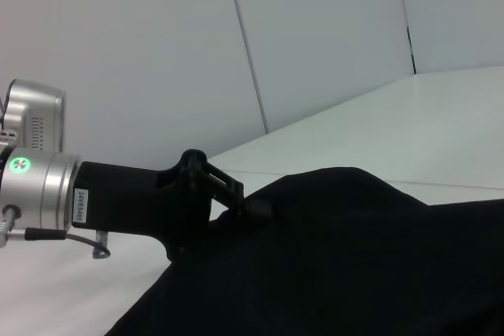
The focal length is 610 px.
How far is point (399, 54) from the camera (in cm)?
126.6
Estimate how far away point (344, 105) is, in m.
1.151
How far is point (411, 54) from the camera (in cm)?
128.6
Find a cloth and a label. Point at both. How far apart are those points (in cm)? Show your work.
Cloth: pixel (398, 312), depth ≈ 36.0 cm
Label: pixel (81, 195), depth ≈ 42.9 cm
Difference in the image plane ≈ 21.7 cm
Depth difference = 42.9 − 36.0 = 6.9 cm
Distance = √(difference in the image plane² + depth difference²) = √(21.7² + 6.9²) = 22.8 cm
